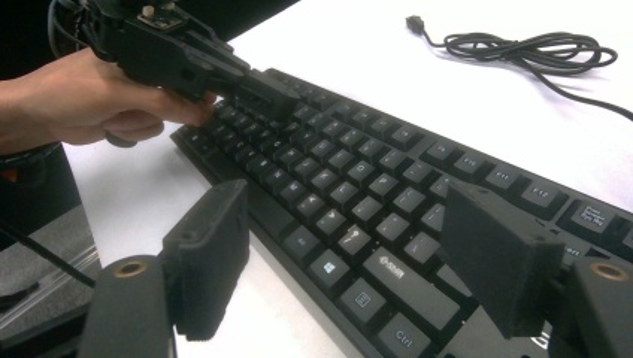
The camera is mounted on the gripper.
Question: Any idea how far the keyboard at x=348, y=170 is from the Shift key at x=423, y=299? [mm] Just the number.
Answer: 94

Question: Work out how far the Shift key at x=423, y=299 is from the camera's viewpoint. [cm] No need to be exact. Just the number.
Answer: 14

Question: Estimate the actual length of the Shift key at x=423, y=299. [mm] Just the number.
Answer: 44

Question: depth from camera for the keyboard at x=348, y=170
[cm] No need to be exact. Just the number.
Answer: 21

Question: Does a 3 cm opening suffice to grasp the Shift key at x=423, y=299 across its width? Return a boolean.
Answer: true

